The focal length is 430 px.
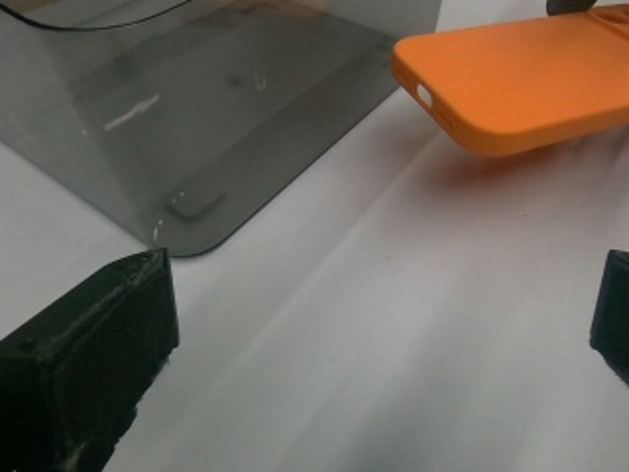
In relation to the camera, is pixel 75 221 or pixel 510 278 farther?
pixel 75 221

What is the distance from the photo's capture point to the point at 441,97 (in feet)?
0.51

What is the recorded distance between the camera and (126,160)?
14.7cm

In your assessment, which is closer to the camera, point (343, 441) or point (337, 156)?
point (343, 441)

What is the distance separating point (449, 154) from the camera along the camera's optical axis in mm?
225

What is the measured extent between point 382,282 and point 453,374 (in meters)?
0.05

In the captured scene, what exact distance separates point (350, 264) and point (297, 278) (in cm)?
2.4

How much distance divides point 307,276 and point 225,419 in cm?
6.3

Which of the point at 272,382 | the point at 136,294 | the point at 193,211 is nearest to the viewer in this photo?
the point at 136,294

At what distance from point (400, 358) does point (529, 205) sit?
0.11 metres

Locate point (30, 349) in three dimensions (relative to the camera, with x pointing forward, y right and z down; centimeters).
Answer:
(5.8, -3.7, 1.5)

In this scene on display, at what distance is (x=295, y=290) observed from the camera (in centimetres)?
17.6

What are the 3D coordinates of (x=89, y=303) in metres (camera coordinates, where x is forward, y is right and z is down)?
(0.069, -0.035, 0.011)

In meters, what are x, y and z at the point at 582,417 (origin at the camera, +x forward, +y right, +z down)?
(0.141, 0.094, 0.063)

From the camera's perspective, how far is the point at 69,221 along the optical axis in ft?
0.66

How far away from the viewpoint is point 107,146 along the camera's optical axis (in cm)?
14.0

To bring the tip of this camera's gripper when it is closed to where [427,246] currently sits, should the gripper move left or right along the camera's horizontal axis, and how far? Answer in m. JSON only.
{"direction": "right", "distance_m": 0.033}

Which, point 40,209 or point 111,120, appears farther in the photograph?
point 40,209

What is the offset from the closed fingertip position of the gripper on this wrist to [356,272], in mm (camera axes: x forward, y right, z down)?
(68, 0, 8)

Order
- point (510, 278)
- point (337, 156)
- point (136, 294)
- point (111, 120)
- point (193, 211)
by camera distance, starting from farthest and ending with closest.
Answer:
point (337, 156)
point (193, 211)
point (510, 278)
point (111, 120)
point (136, 294)

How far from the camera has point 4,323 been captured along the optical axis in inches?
6.72

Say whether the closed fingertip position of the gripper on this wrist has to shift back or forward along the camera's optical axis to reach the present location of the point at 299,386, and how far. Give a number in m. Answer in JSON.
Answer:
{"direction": "forward", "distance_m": 0.039}

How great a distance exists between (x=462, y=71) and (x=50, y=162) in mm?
182

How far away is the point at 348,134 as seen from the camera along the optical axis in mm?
236

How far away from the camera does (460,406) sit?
14.5 cm

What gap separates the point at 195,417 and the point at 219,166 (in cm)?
12.1

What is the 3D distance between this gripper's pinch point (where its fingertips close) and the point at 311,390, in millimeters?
63
